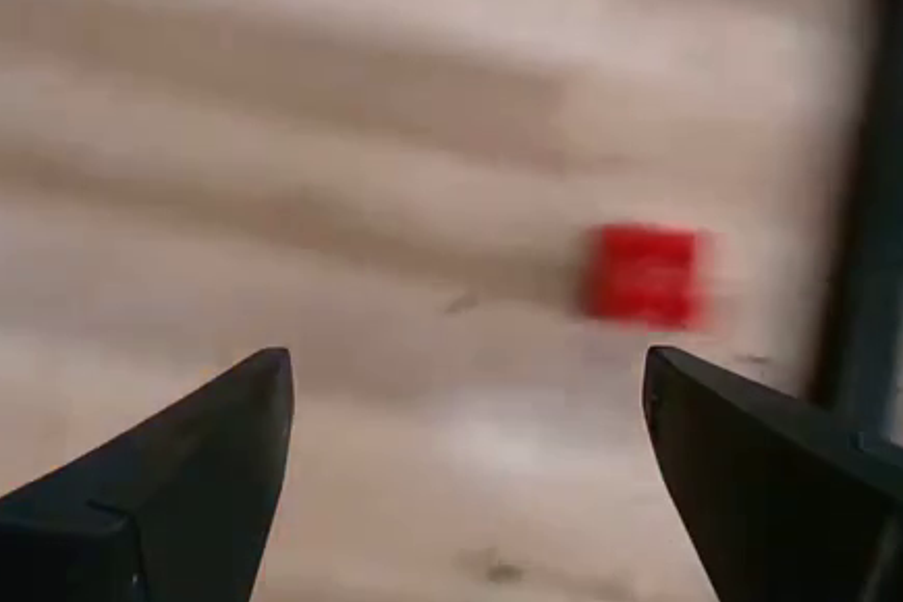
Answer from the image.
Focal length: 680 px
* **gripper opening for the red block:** 3.5 cm
